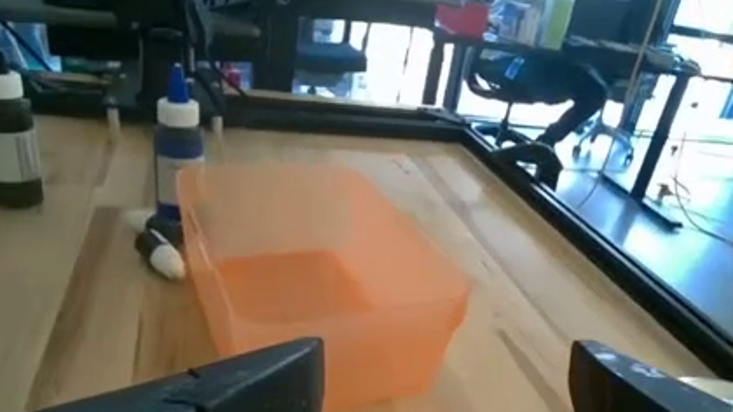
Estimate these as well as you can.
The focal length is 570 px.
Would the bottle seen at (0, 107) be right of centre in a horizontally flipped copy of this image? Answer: yes
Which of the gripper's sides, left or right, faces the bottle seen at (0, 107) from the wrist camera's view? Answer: left
